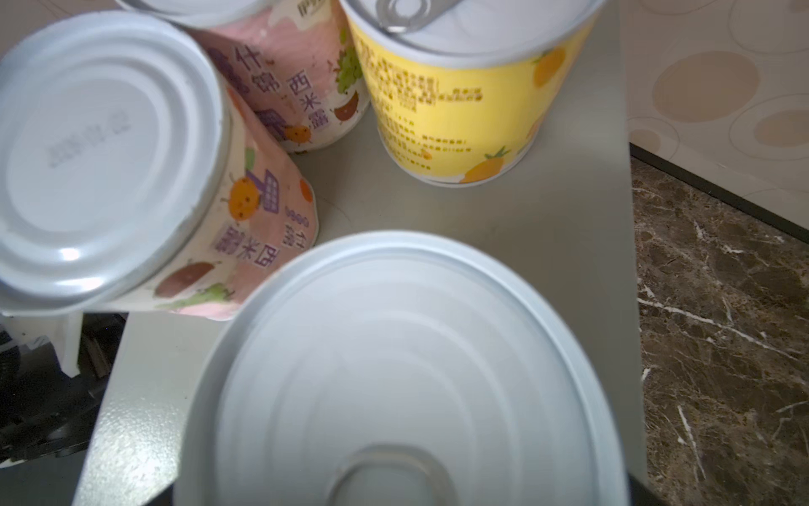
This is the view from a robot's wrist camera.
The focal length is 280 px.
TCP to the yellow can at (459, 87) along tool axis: 0.02 meters
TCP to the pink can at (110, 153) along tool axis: 0.01 meters
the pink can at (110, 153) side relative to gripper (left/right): Left
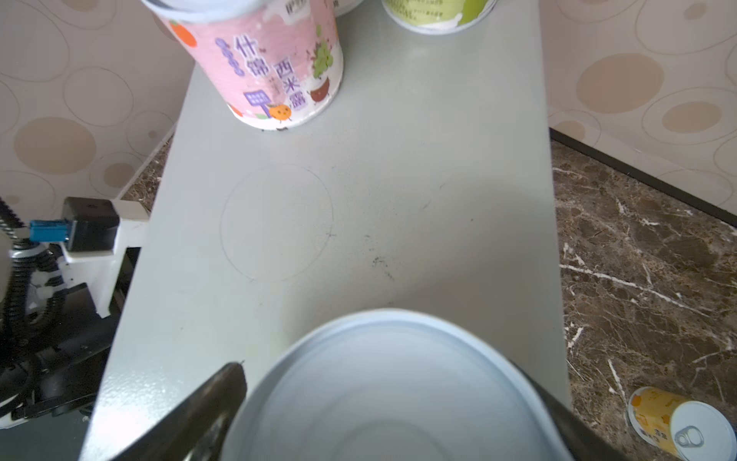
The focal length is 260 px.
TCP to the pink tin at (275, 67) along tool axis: 0.07 meters
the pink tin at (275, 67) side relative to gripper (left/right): Left
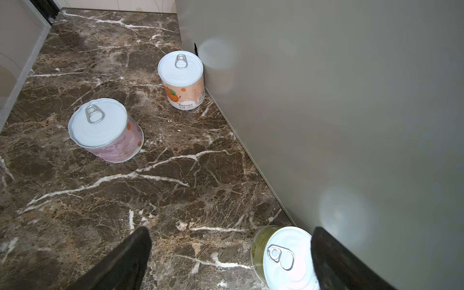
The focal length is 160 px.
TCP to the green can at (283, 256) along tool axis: 0.05 meters
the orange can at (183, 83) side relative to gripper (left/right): Left
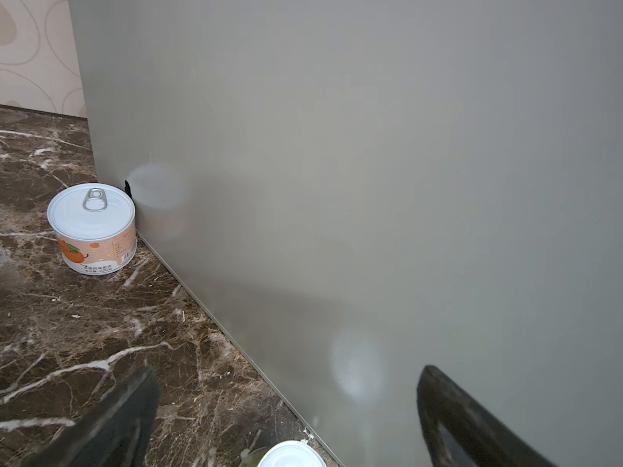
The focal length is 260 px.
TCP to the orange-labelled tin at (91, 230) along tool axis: 0.18 meters
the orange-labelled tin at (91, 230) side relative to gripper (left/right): Left
